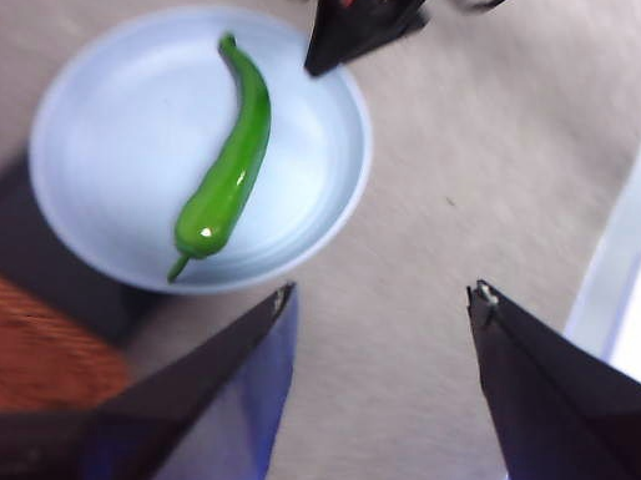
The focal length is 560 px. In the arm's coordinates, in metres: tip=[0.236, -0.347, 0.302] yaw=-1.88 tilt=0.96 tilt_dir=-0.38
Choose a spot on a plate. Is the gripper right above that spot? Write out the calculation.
Plate: pixel (134, 122)
Going straight down, the gripper lands at: (343, 477)
Error right in the picture ≈ -0.167 m
Error up in the picture ≈ 0.229 m
Picture right, in the arm's axes = (cos(yaw), sin(yaw)) = (cos(-1.88), sin(-1.88)) = (-0.304, -0.953)
Picture up, in the arm's axes = (-sin(yaw), cos(yaw)) = (0.953, -0.304)
Move = error right × picture right + error up × picture up = -0.167 × (-0.304, -0.953) + 0.229 × (0.953, -0.304) = (0.269, 0.090) m
New position = tip + move = (0.236, -0.347) + (0.269, 0.090) = (0.505, -0.257) m
Distance to move = √(0.269² + 0.090²) = 0.284 m
Lined up (within 0.02 m)? 0.284 ≥ 0.02, so no
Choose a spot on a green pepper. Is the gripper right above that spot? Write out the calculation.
Green pepper: pixel (211, 211)
Going straight down, the gripper lands at: (343, 477)
Error right in the picture ≈ -0.093 m
Error up in the picture ≈ 0.143 m
Picture right, in the arm's axes = (cos(yaw), sin(yaw)) = (cos(-1.88), sin(-1.88)) = (-0.304, -0.953)
Picture up, in the arm's axes = (-sin(yaw), cos(yaw)) = (0.953, -0.304)
Move = error right × picture right + error up × picture up = -0.093 × (-0.304, -0.953) + 0.143 × (0.953, -0.304) = (0.165, 0.045) m
New position = tip + move = (0.236, -0.347) + (0.165, 0.045) = (0.401, -0.302) m
Distance to move = √(0.165² + 0.045²) = 0.171 m
Lined up (within 0.02 m)? 0.171 ≥ 0.02, so no
